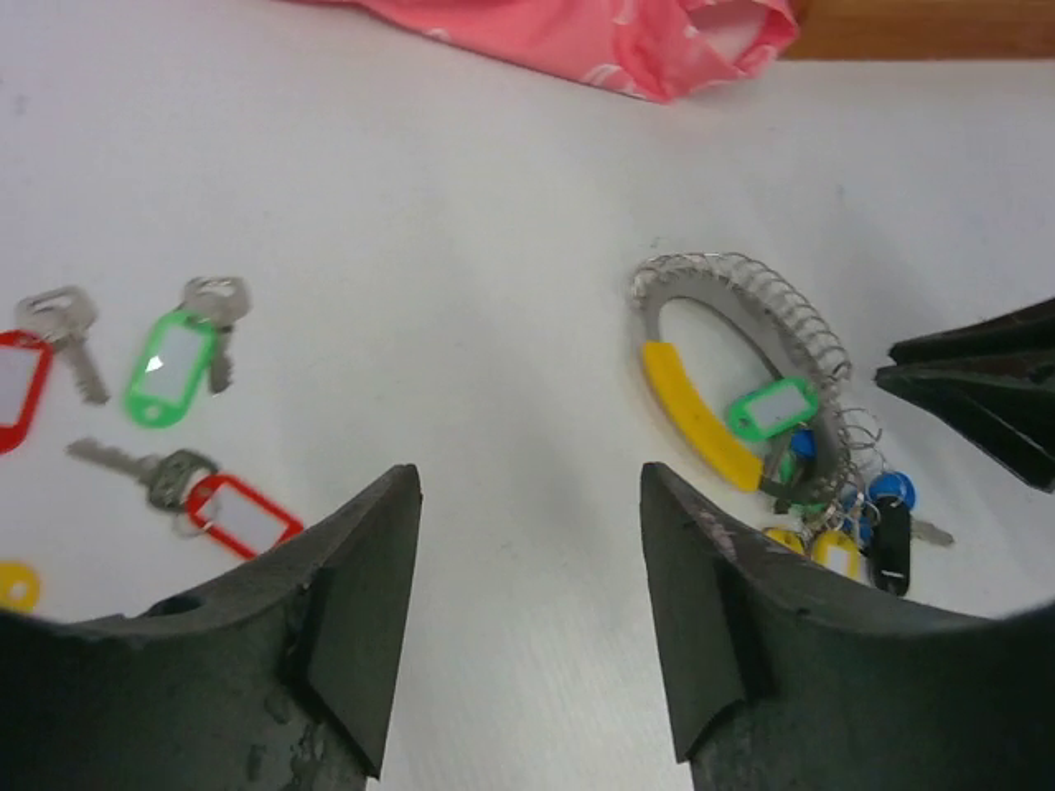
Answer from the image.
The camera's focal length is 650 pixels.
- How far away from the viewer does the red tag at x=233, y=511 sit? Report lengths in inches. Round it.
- 9 in
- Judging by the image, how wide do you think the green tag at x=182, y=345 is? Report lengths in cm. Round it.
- 2 cm
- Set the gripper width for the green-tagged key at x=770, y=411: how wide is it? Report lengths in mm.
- 22 mm
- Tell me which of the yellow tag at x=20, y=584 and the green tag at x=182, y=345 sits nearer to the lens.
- the yellow tag
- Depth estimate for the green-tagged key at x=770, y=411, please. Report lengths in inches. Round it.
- 12 in
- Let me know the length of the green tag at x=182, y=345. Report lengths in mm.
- 48 mm
